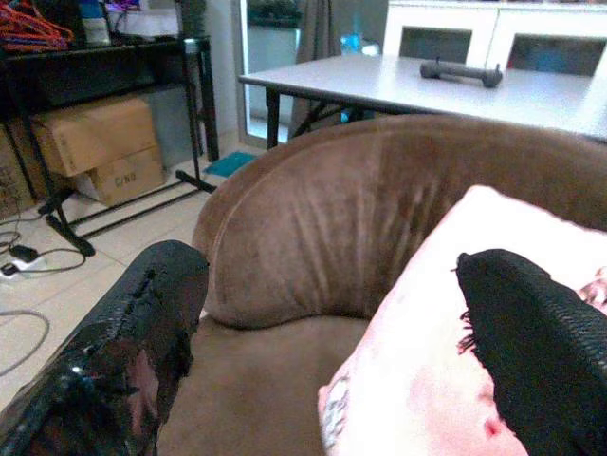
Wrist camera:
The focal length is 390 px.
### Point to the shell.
I can't see the shell here.

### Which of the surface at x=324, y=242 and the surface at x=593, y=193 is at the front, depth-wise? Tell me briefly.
The surface at x=593, y=193, it seems.

